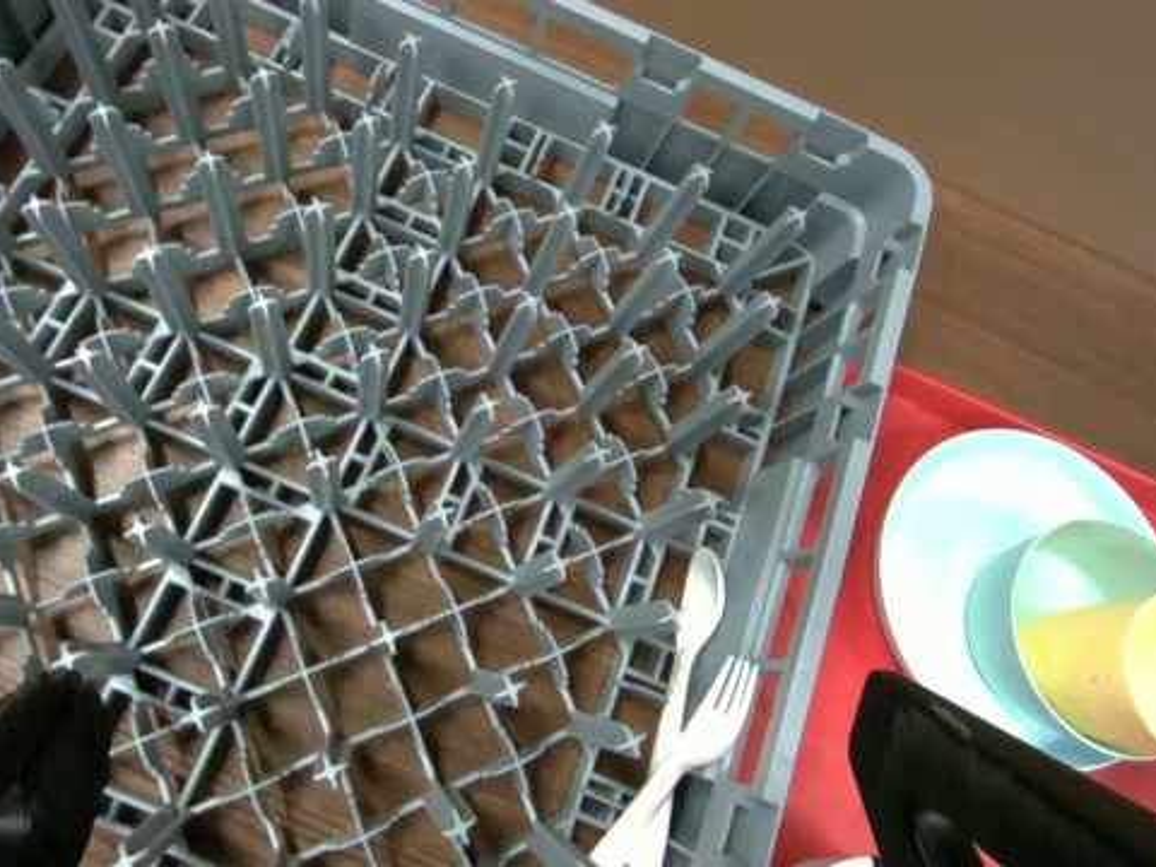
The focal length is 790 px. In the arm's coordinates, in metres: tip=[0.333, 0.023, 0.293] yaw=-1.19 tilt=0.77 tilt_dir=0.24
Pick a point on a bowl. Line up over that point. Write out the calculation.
Bowl: pixel (1058, 591)
Spot straight below the gripper: (387, 688)
Error right in the image ≈ 0.340 m
Error up in the image ≈ 0.051 m
Image right, in the arm's axes = (cos(yaw), sin(yaw)) = (cos(-1.19), sin(-1.19)) = (0.372, -0.928)
Image up, in the arm's axes = (-sin(yaw), cos(yaw)) = (0.928, 0.372)
Move = error right × image right + error up × image up = 0.340 × (0.372, -0.928) + 0.051 × (0.928, 0.372) = (0.174, -0.297) m
Target = tip + move = (0.333, 0.023) + (0.174, -0.297) = (0.507, -0.274) m
Distance to move = √(0.174² + (-0.297)²) = 0.344 m
Lined up already (within 0.02 m)? 0.344 ≥ 0.02, so no
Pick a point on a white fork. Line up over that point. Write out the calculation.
White fork: pixel (716, 709)
Spot straight below the gripper: (387, 688)
Error right in the image ≈ 0.137 m
Error up in the image ≈ -0.007 m
Image right, in the arm's axes = (cos(yaw), sin(yaw)) = (cos(-1.19), sin(-1.19)) = (0.372, -0.928)
Image up, in the arm's axes = (-sin(yaw), cos(yaw)) = (0.928, 0.372)
Move = error right × image right + error up × image up = 0.137 × (0.372, -0.928) + (-0.007) × (0.928, 0.372) = (0.044, -0.130) m
Target = tip + move = (0.333, 0.023) + (0.044, -0.130) = (0.377, -0.107) m
Distance to move = √(0.044² + (-0.130)²) = 0.137 m
Lined up already (within 0.02 m)? 0.137 ≥ 0.02, so no
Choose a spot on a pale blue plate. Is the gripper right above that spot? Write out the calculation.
Pale blue plate: pixel (962, 521)
Spot straight below the gripper: (387, 688)
Error right in the image ≈ 0.324 m
Error up in the image ≈ 0.094 m
Image right, in the arm's axes = (cos(yaw), sin(yaw)) = (cos(-1.19), sin(-1.19)) = (0.372, -0.928)
Image up, in the arm's axes = (-sin(yaw), cos(yaw)) = (0.928, 0.372)
Move = error right × image right + error up × image up = 0.324 × (0.372, -0.928) + 0.094 × (0.928, 0.372) = (0.208, -0.266) m
Target = tip + move = (0.333, 0.023) + (0.208, -0.266) = (0.541, -0.243) m
Distance to move = √(0.208² + (-0.266)²) = 0.338 m
Lined up (within 0.02 m)? 0.338 ≥ 0.02, so no
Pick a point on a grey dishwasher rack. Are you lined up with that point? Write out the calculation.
Grey dishwasher rack: pixel (841, 266)
Spot straight below the gripper: (387, 688)
Error right in the image ≈ 0.245 m
Error up in the image ≈ 0.233 m
Image right, in the arm's axes = (cos(yaw), sin(yaw)) = (cos(-1.19), sin(-1.19)) = (0.372, -0.928)
Image up, in the arm's axes = (-sin(yaw), cos(yaw)) = (0.928, 0.372)
Move = error right × image right + error up × image up = 0.245 × (0.372, -0.928) + 0.233 × (0.928, 0.372) = (0.307, -0.141) m
Target = tip + move = (0.333, 0.023) + (0.307, -0.141) = (0.640, -0.118) m
Distance to move = √(0.307² + (-0.141)²) = 0.338 m
Lined up (within 0.02 m)? 0.338 ≥ 0.02, so no
